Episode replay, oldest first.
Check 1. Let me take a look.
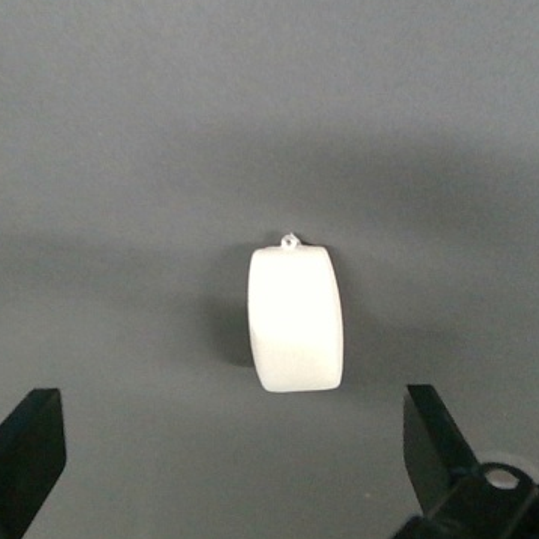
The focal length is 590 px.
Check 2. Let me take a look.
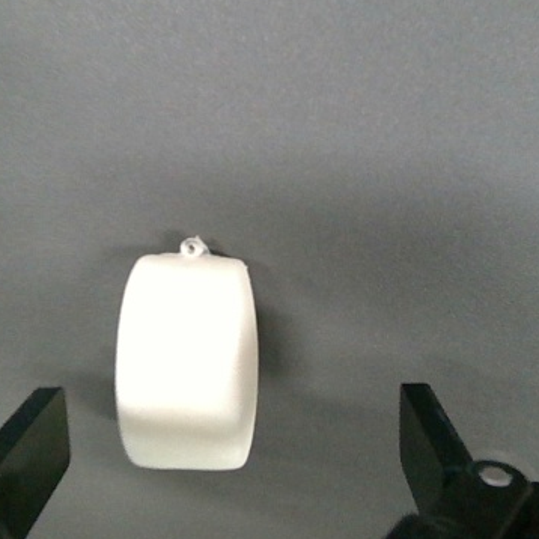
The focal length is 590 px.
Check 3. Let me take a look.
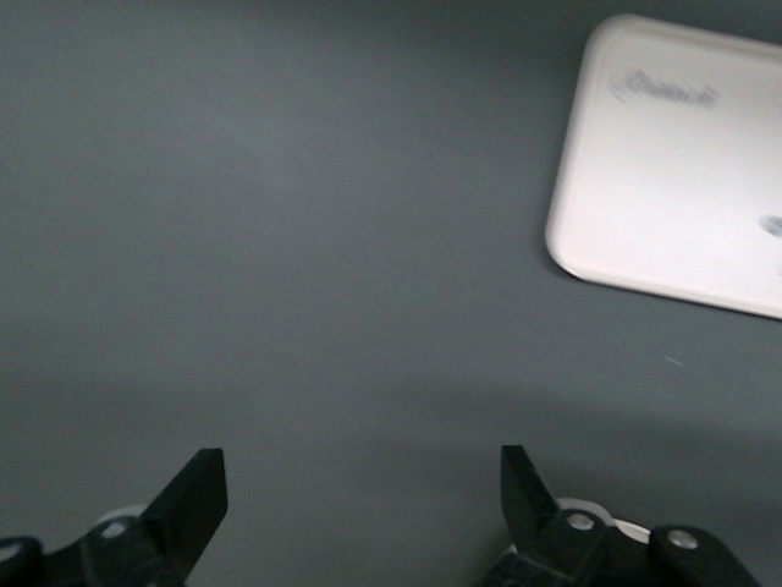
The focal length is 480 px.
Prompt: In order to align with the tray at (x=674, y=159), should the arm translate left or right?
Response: right

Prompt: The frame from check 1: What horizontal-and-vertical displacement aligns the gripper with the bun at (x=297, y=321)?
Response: right by 20 mm; up by 10 mm

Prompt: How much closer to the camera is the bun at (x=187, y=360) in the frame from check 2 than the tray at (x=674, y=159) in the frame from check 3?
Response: 261 mm

